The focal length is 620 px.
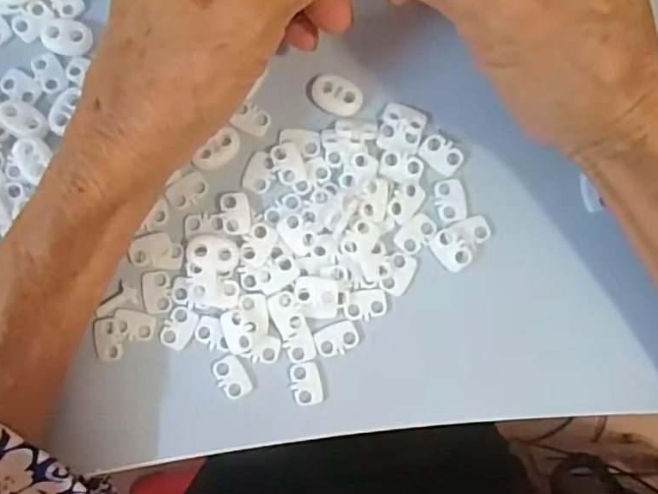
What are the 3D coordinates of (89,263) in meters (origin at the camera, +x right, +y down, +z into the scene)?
(-0.087, 0.007, 0.215)

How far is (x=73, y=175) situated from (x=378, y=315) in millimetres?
136

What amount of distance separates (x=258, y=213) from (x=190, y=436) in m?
0.10

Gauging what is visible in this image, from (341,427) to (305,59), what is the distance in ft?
0.53

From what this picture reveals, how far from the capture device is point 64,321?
0.22 metres

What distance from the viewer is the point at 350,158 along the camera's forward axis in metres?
0.28

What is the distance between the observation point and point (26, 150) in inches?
9.94

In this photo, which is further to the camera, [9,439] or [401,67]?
[401,67]

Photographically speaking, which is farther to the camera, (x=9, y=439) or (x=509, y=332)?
(x=509, y=332)

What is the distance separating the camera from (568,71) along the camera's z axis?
21.9 cm

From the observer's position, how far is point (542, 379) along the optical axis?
27.2cm

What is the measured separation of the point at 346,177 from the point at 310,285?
4.9 cm

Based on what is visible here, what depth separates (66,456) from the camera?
0.24 meters

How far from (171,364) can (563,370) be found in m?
0.17

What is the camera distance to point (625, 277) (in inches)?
11.00

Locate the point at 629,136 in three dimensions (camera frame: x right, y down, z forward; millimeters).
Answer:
(99, -35, 233)

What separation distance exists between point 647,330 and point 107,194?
225 mm

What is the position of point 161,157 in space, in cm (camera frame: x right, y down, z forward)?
(-5.8, -2.9, 21.0)

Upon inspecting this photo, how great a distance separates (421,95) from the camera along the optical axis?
28.6 cm

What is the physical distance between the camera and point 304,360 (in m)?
0.26
